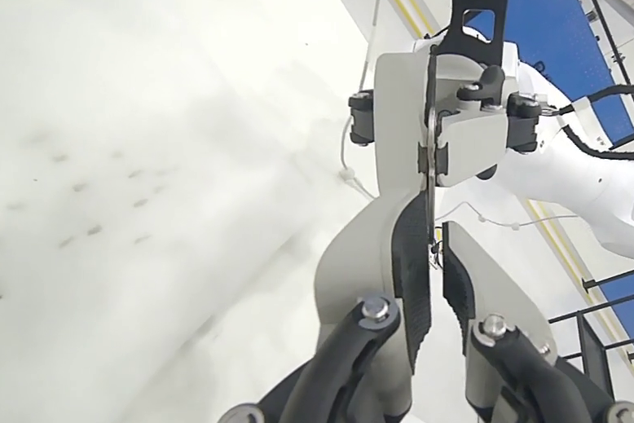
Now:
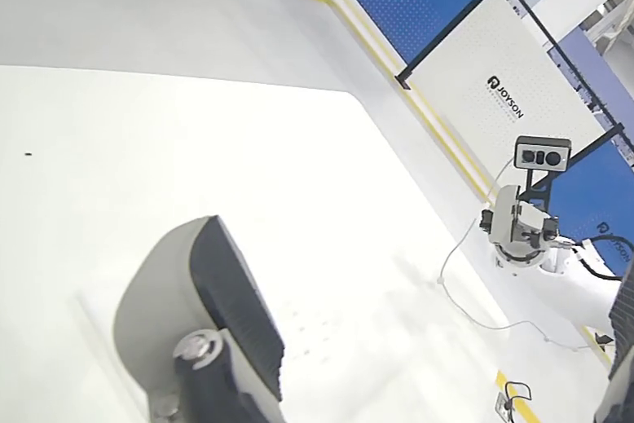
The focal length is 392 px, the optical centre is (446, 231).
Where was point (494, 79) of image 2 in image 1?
out of view
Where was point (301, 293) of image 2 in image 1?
[79, 116]
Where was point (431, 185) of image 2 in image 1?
[342, 3]
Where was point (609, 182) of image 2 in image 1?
[547, 17]
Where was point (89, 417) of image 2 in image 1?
out of view
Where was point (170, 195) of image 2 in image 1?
out of view
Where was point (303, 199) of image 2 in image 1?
out of view
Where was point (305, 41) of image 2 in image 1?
out of view
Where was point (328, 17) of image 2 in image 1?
out of view
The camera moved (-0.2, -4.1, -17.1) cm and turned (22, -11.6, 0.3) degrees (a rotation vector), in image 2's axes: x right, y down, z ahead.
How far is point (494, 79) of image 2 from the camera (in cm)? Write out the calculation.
Same point in image 1: out of view, so can't triangulate
Depth ~ 301.5 cm
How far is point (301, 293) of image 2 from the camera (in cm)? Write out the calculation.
Same point in image 1: (79, 116)
Lens distortion: too large to triangulate
Depth ~ 42.4 cm
